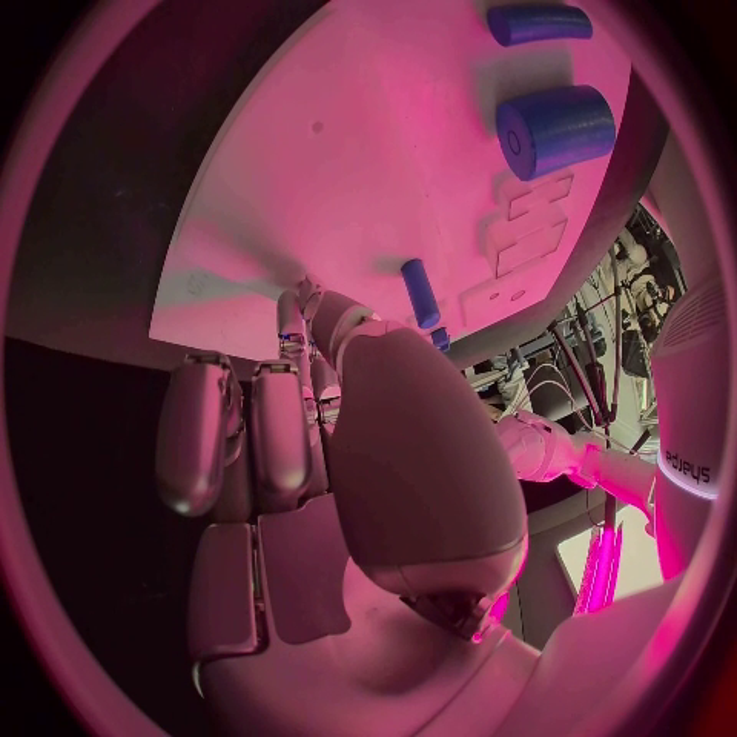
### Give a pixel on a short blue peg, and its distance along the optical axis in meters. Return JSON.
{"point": [418, 290], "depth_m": 0.13}

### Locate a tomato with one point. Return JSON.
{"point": null}

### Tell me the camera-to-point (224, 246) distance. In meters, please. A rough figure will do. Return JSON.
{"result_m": 0.09}

